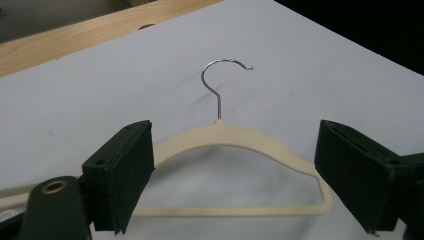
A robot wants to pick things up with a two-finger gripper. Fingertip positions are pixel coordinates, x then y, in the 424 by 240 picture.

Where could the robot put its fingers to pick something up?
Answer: [[213, 120], [235, 190]]

